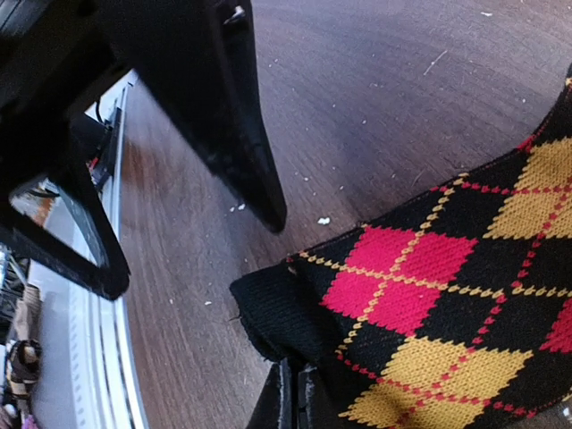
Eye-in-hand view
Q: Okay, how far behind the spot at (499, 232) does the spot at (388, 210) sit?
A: 1.3 inches.
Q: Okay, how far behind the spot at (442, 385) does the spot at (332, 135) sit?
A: 2.7 inches.
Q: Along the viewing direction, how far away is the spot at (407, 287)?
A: 3.3 inches.
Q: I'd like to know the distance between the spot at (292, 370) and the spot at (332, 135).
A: 3.9 inches.
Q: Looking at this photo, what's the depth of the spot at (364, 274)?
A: 3.7 inches.
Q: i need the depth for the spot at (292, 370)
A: 3.4 inches.
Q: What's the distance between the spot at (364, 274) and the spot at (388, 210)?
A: 1.0 inches.
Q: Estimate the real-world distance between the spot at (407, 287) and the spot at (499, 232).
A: 1.3 inches.
